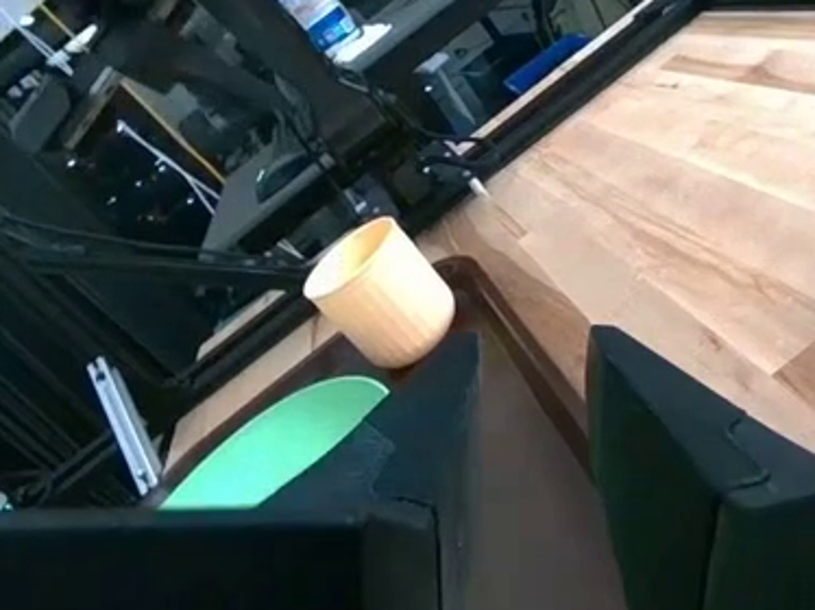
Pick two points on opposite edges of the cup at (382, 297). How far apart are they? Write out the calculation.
Physical size ≈ 8.2 cm
Opposite edges: (344, 336), (423, 257)
Apparent size = √((423 − 344)² + (336 − 257)²) = 112 px
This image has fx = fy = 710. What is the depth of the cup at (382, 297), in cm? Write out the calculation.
Depth = focal length × physical size / apparent size = 710 × 8.2 / 112 = 52.0 cm
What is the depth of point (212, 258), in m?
0.839
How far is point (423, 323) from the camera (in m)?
0.524
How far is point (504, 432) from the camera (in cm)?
40.9
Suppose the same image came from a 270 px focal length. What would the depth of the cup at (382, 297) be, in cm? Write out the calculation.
Depth = focal length × physical size / apparent size = 270 × 8.2 / 112 = 19.8 cm
